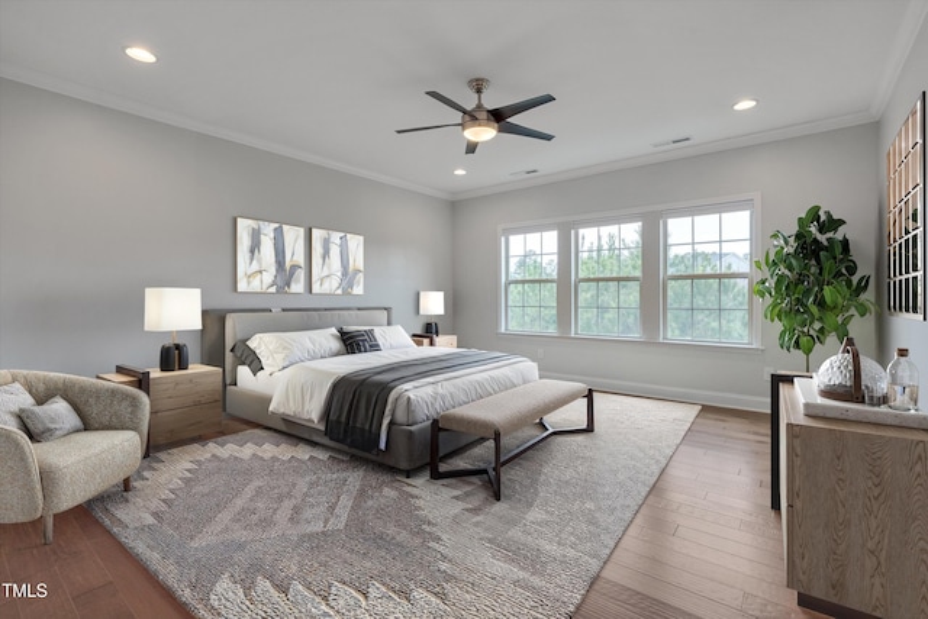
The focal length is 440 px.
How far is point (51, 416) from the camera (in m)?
2.412
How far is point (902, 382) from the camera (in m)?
1.664
